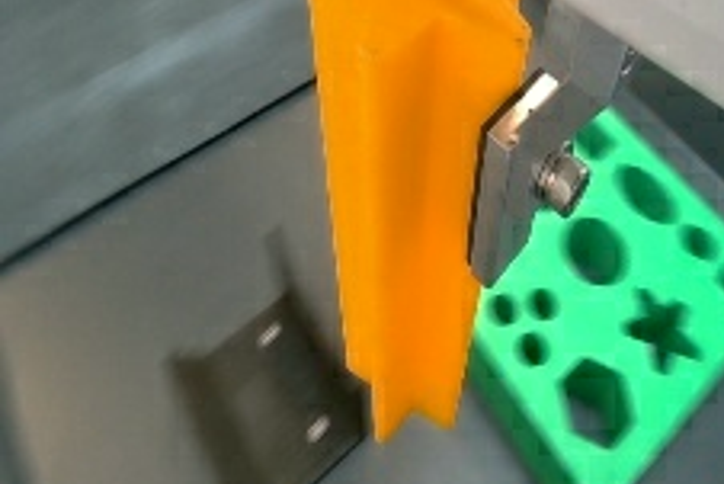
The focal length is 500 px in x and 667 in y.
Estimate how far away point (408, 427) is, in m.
0.392
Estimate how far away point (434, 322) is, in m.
0.184
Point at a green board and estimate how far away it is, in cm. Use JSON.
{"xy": [613, 322], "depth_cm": 37.8}
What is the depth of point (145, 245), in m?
0.459
